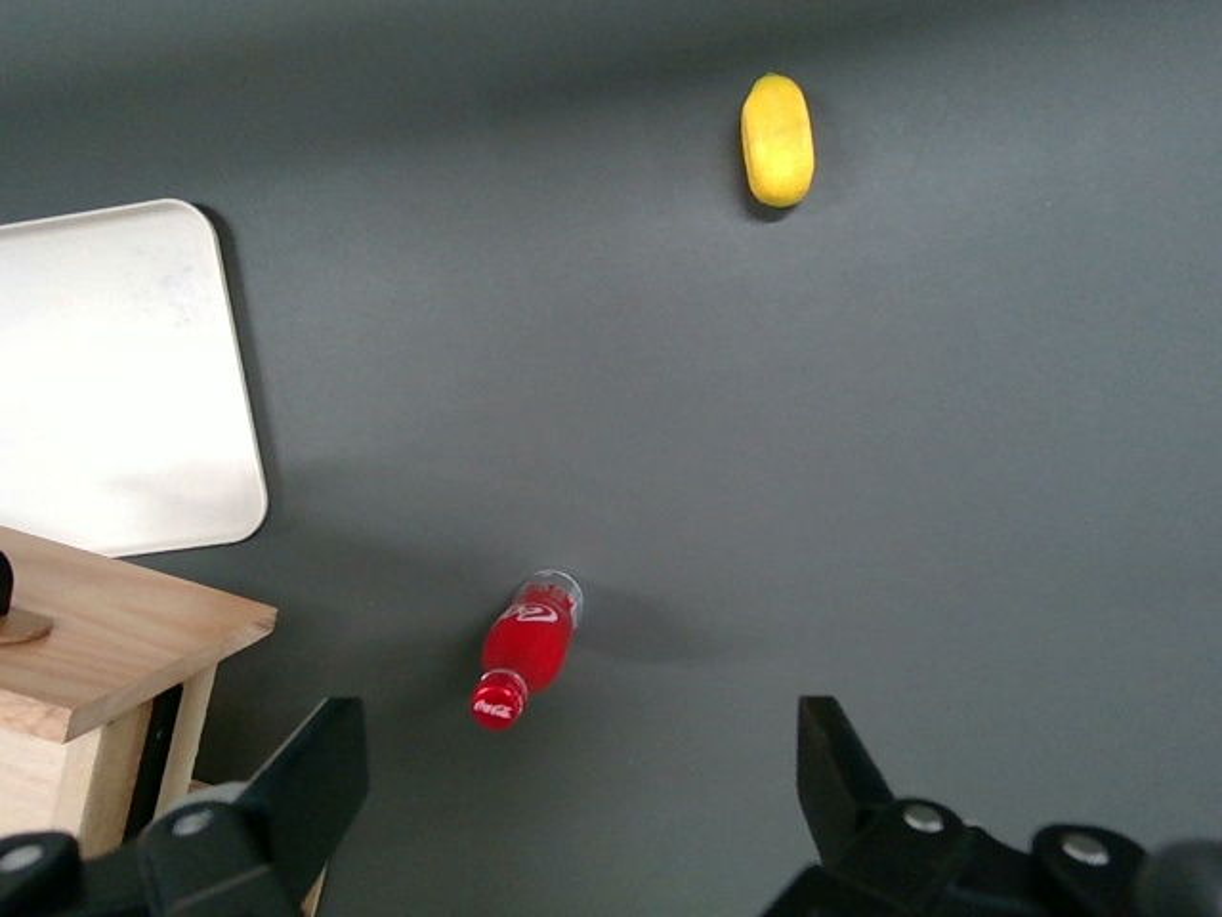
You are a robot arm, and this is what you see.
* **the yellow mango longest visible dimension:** 9 cm
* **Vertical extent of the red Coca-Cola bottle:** 18 cm
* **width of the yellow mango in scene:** 5 cm
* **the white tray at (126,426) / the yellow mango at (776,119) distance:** 55 cm
